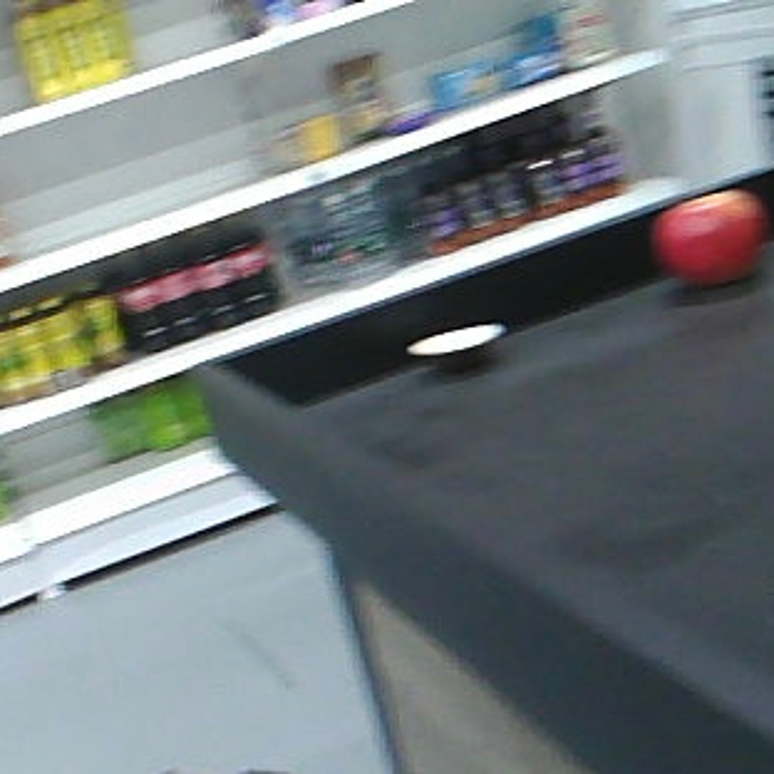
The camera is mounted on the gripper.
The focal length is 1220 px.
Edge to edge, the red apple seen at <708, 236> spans 11cm.
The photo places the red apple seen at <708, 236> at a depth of 119cm.
